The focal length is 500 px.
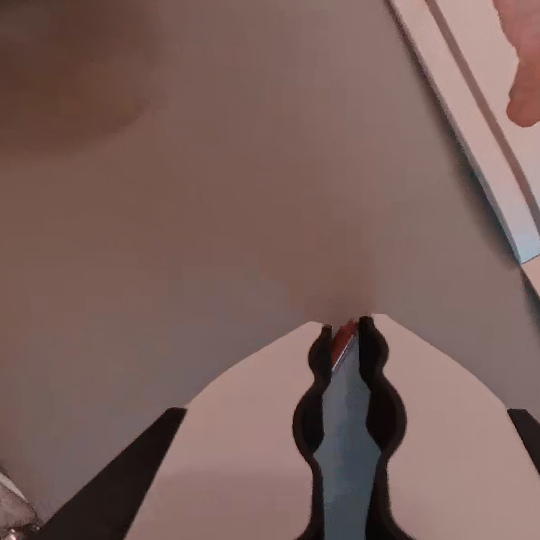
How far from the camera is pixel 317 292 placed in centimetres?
14.4

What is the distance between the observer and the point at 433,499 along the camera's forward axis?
0.221 ft

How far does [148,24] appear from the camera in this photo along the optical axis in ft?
0.508

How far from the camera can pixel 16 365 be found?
17.1 centimetres

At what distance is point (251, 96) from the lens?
148 mm

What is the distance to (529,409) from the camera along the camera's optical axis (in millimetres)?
129

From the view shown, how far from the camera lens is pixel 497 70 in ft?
0.422

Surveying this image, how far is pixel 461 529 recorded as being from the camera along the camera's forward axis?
0.062 m

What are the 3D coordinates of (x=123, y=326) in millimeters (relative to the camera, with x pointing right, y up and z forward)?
(-43, -19, 161)

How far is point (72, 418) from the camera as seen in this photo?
16.7 cm

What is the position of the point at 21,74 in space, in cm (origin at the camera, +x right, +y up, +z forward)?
(-6.6, 5.1, 16.5)
